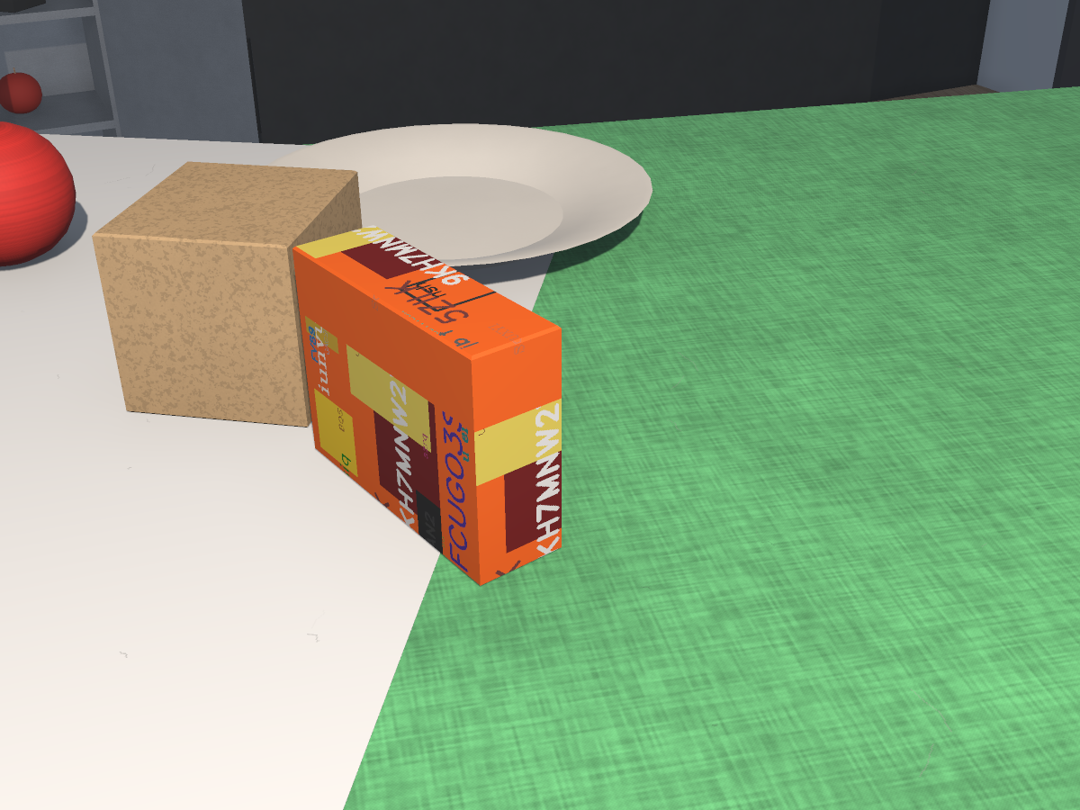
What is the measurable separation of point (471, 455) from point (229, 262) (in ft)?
0.393

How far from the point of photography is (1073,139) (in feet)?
2.232

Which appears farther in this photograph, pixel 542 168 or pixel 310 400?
pixel 542 168

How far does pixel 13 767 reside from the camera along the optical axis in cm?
28.8

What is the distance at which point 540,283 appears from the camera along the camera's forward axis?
1.705 ft

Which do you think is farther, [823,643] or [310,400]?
[310,400]

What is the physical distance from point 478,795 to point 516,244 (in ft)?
1.017

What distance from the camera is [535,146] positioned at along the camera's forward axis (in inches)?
24.87

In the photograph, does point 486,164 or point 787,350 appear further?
point 486,164

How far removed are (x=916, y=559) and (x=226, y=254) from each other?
8.92 inches

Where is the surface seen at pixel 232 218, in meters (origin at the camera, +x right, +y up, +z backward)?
(-0.100, 0.061, -0.407)

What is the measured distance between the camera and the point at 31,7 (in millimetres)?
2083

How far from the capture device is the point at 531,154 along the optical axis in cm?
62.8

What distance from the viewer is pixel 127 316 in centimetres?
41.0

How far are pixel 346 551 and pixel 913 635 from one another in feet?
0.515

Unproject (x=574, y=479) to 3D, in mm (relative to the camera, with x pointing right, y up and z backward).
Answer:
(11, -23, -391)

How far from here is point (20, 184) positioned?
0.509 metres
